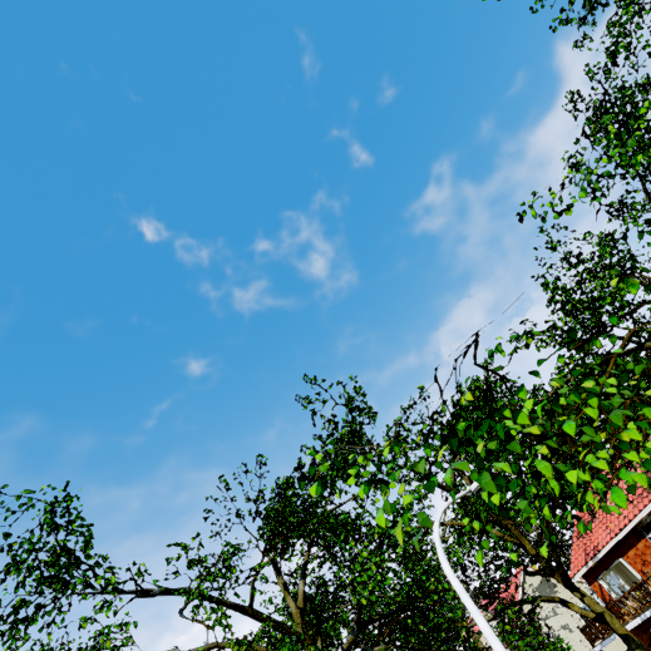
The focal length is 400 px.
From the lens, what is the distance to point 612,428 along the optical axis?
9.92 feet

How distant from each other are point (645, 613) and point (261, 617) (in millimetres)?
19625

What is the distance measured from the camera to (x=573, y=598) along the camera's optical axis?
110ft

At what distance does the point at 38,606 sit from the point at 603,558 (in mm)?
29318

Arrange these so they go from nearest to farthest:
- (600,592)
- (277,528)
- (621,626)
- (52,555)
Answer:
(52,555) → (277,528) → (621,626) → (600,592)

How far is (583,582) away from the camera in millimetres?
34361

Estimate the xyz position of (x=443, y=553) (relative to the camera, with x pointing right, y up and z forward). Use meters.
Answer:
(2.69, -5.13, 9.37)

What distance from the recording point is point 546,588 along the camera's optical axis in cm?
3385

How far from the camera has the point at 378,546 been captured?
10.2 metres

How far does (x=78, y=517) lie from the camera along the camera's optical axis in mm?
10012

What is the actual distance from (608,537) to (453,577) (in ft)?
70.9

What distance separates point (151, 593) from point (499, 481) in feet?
38.5

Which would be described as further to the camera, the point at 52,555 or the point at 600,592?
the point at 600,592

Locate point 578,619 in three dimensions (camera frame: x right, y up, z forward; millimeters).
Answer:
(19849, -22751, 32387)

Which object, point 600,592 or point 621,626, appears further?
point 600,592

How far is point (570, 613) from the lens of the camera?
32600mm

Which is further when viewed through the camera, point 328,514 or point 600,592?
point 600,592

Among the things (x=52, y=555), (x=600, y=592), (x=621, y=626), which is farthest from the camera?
(x=600, y=592)

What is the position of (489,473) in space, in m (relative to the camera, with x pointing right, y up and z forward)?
(1.04, -0.92, 2.56)

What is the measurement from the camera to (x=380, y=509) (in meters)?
2.88

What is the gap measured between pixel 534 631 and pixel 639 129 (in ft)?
51.9

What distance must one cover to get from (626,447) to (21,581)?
39.7ft

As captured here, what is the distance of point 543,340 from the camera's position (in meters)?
13.8
